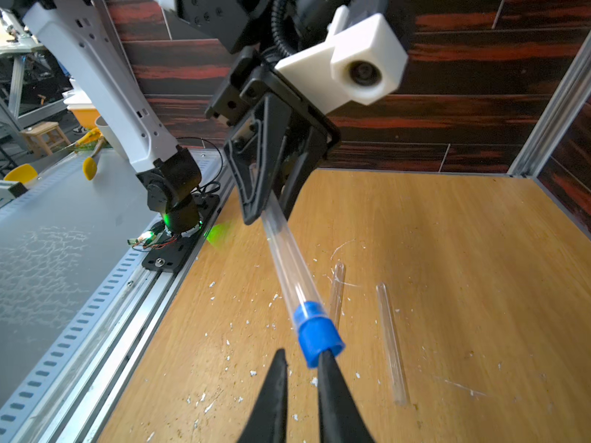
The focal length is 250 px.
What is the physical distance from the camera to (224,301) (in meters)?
0.396

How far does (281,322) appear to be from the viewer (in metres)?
0.366

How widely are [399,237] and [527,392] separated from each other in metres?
0.253

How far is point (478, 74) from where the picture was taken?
543 millimetres

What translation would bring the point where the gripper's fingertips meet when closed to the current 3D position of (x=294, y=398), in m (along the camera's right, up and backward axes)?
(-0.001, -0.146, -0.200)

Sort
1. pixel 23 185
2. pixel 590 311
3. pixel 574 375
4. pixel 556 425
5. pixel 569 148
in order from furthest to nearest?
pixel 23 185
pixel 569 148
pixel 590 311
pixel 574 375
pixel 556 425

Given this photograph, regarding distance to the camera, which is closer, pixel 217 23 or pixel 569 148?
pixel 217 23

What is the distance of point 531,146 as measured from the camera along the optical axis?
58.0cm

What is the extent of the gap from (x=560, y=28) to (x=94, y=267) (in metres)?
0.990

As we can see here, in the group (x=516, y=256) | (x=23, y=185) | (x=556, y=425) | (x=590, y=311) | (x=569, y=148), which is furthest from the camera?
(x=23, y=185)

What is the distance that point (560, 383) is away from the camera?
293 mm

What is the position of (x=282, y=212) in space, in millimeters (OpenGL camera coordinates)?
(-9, 6, -174)

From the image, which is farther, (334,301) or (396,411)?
(334,301)

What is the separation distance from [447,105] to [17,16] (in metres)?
0.753

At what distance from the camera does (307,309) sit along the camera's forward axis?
0.347ft

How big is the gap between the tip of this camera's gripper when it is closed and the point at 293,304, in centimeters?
2.2

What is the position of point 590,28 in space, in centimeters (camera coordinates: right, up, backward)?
(57.1, 34.9, -47.3)

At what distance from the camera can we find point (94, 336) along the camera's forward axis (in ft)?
1.195

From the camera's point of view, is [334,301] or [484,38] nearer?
[334,301]

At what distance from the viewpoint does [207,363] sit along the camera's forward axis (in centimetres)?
33.0

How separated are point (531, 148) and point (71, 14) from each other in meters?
0.870

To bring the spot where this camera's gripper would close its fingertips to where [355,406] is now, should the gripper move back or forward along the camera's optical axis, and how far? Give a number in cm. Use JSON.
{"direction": "back", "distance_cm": 2.8}

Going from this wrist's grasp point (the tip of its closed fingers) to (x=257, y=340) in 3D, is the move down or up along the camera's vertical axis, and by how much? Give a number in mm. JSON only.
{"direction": "down", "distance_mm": 105}

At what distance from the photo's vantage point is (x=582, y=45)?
18.90 inches

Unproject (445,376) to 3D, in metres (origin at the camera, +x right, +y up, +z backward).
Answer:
(0.183, -0.177, -0.304)

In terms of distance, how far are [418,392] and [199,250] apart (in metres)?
0.401

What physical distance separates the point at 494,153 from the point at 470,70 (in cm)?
22.1
